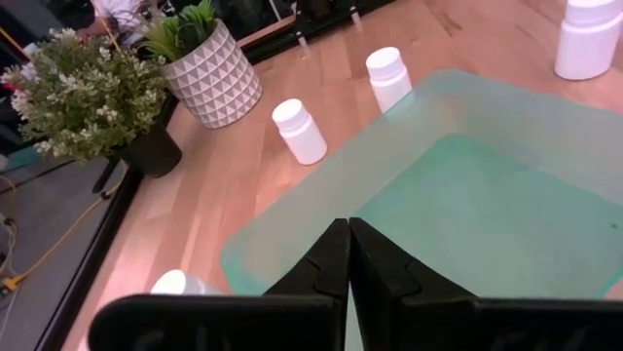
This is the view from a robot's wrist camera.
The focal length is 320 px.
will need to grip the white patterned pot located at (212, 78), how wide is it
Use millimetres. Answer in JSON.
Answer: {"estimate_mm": 120}
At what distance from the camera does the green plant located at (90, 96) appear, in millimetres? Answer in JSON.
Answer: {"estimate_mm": 364}
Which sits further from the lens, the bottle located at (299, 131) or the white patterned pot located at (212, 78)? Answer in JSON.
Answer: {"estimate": "white patterned pot"}
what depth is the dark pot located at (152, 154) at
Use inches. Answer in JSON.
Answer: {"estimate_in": 18.4}
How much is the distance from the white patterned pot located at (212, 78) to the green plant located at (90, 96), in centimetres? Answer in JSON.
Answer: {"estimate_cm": 15.7}
